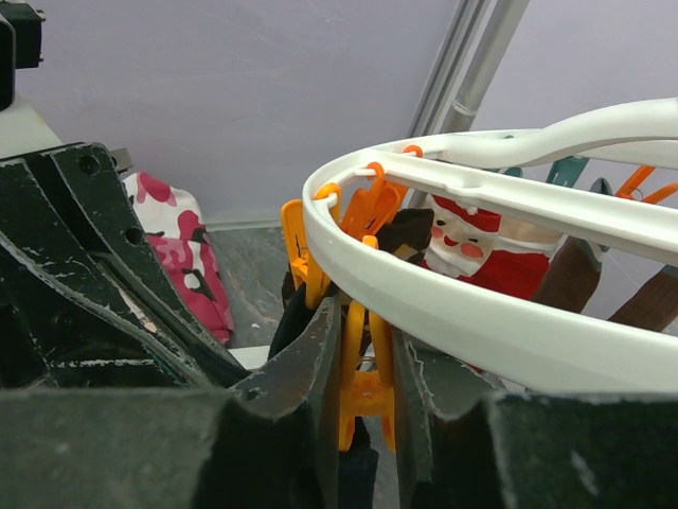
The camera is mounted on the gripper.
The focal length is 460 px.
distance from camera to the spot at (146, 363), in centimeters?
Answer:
Close to 16.8 centimeters.
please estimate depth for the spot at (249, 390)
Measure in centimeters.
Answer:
Estimated at 7.7 centimeters.
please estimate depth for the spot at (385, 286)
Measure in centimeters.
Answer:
Looks like 11.9 centimeters.
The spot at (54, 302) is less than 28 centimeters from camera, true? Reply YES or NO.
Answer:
YES
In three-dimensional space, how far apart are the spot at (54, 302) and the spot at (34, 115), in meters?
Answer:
The distance is about 0.071 meters.
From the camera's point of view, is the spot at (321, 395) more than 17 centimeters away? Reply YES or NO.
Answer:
NO
